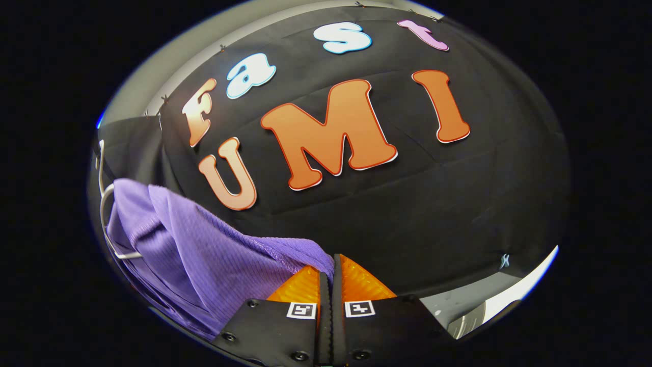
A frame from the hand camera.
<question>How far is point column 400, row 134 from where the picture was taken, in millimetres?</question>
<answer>Roughly 433 millimetres</answer>
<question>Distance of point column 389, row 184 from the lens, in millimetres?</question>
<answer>Roughly 489 millimetres</answer>
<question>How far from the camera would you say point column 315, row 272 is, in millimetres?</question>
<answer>Roughly 108 millimetres</answer>
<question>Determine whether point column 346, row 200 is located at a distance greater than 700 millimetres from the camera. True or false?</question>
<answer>False</answer>
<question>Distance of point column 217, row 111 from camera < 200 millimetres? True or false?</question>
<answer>False</answer>
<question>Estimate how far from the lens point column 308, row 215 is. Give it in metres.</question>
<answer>Roughly 0.570 metres</answer>
